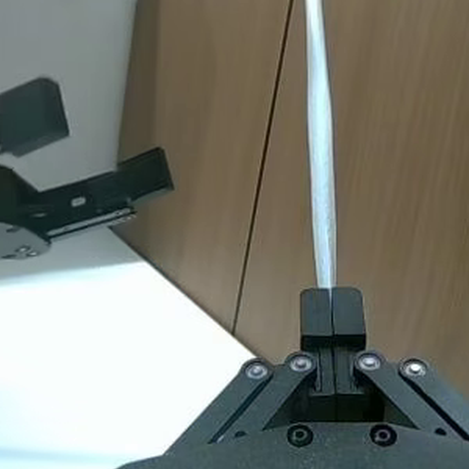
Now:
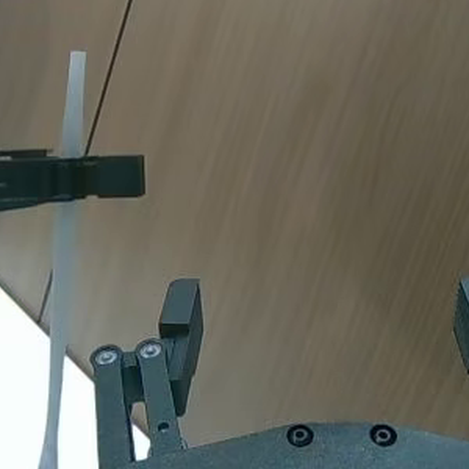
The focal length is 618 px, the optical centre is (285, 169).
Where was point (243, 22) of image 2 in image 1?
[416, 5]
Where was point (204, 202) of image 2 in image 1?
[394, 198]
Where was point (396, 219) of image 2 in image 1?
out of view
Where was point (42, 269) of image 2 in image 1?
[230, 281]
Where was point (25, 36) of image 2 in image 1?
[190, 57]
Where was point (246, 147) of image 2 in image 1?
[435, 136]
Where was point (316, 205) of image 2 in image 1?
out of view
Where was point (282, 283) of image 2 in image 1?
out of view
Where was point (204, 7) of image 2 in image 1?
out of view
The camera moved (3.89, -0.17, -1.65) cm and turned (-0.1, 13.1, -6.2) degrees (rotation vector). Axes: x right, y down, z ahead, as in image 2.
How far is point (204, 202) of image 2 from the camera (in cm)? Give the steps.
In image 1: (394, 198)
Lens distortion: small
Without the rotation = (394, 198) rotated by (0.1, -13.1, 6.2) degrees = (248, 200)
Shift in x = 248 - 204 = 44 px
Pixels from centre = 248 - 285 = -37 px
Depth = (focal length * move right - pixels from centre * move ahead) / shift = (618 * 3.89 - (-37) * (-1.65)) / 44 = (2404.02 - 61.05) / 44 = 2342.97 / 44 = 53.2 cm
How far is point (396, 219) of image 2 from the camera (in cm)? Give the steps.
In image 1: out of view, so can't triangulate
Estimated depth ~ 41.0 cm
